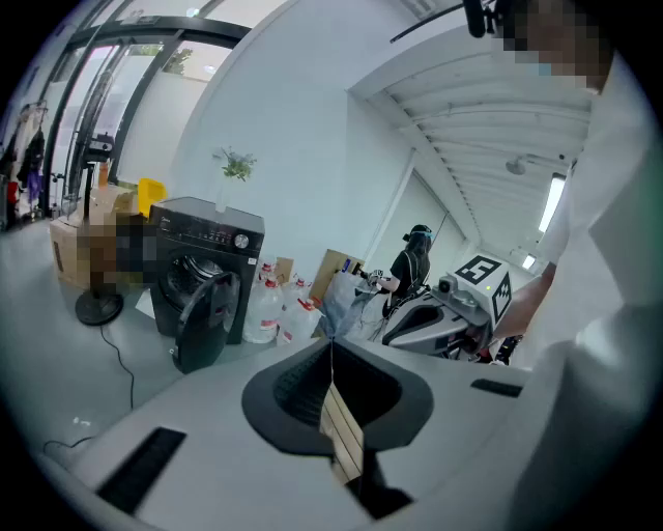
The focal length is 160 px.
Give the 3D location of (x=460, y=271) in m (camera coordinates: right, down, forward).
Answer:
(0.189, 0.012, 0.192)

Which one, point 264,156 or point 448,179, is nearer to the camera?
point 264,156

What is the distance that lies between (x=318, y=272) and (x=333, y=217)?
0.670m

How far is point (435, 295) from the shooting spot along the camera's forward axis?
209 mm

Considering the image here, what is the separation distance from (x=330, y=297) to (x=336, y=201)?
1111 mm

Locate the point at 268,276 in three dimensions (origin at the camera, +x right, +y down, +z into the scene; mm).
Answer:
(-444, 93, 1060)

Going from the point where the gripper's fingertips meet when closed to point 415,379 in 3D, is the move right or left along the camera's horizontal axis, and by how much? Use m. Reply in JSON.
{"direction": "right", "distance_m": 0.029}

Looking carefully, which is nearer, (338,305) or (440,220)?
(338,305)

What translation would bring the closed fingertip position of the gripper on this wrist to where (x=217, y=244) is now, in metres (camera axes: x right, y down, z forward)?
(-0.551, -0.144, 0.533)

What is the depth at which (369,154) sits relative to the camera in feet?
4.922

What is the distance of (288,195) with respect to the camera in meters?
1.368

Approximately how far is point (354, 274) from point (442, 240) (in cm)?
263.1

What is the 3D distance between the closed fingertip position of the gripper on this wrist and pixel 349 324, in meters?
1.742

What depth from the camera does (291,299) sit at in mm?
1305

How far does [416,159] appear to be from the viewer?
1816 millimetres

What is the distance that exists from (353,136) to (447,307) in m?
1.799

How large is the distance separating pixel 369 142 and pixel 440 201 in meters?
2.006

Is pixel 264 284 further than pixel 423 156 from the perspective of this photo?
No

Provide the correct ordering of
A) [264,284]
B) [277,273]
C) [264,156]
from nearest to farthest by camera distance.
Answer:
[264,284]
[264,156]
[277,273]

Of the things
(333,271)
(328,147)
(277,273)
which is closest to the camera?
(328,147)

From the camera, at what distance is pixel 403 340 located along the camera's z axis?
0.157 meters

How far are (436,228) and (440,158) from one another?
1445mm

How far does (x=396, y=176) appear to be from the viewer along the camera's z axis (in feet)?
5.826

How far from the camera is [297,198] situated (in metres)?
1.417

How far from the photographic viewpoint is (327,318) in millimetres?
1844

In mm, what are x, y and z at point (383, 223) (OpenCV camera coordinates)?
(683, -522, 1959)

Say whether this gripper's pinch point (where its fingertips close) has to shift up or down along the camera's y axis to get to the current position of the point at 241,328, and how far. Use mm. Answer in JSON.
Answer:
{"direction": "down", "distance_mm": 379}
